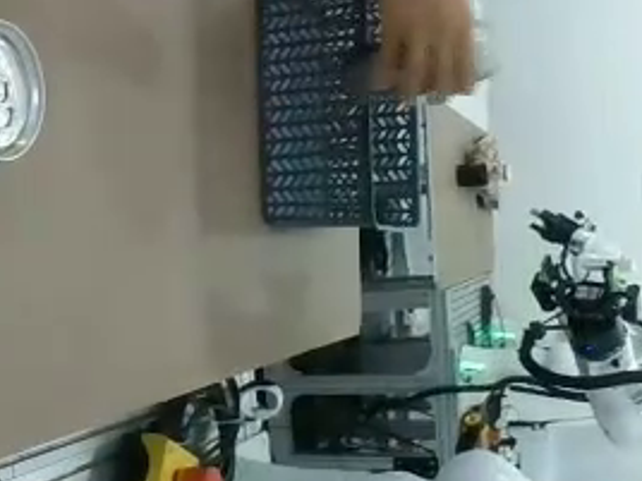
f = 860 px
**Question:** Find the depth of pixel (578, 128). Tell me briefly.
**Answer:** Roughly 447.9 centimetres.

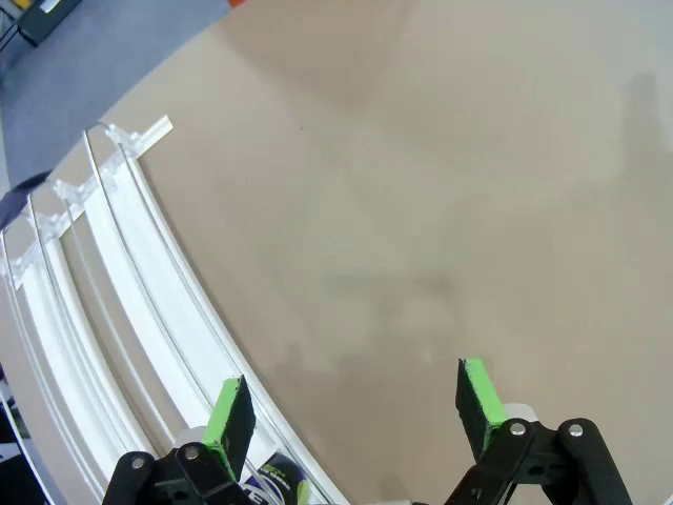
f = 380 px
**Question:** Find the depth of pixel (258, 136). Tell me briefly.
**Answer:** Roughly 27.0 centimetres.

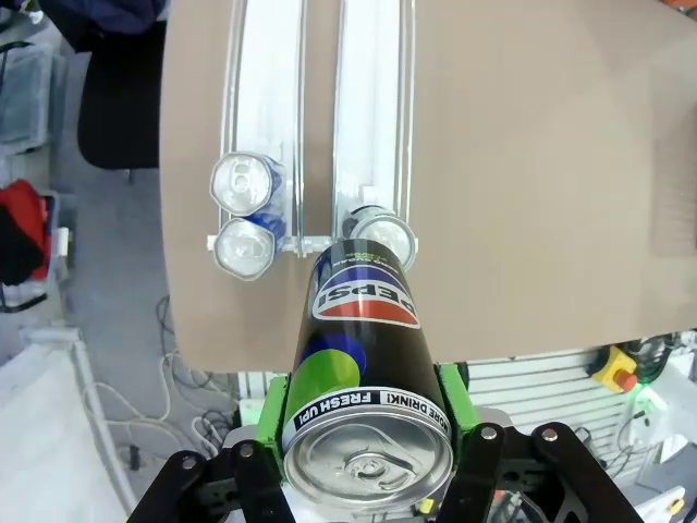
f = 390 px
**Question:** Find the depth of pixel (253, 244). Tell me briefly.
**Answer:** Roughly 31.3 centimetres.

